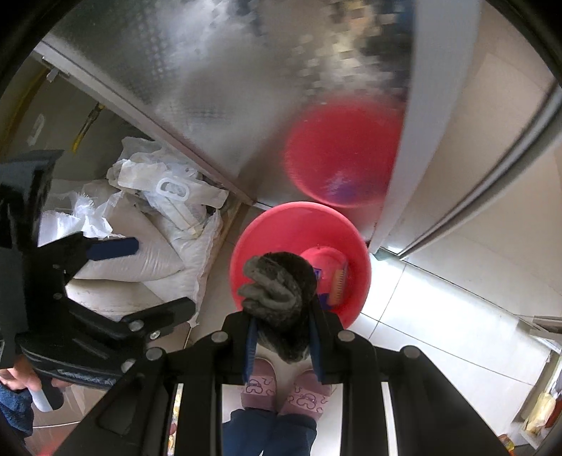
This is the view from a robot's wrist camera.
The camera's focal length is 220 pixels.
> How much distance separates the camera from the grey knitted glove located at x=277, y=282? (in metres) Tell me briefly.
Looks like 0.099 metres.
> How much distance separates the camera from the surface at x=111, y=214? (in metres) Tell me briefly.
Looks like 0.326 metres.
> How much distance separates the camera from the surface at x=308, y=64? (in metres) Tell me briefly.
Looks like 0.088 metres.
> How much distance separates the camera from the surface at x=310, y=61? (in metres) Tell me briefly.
Looks like 0.085 metres.
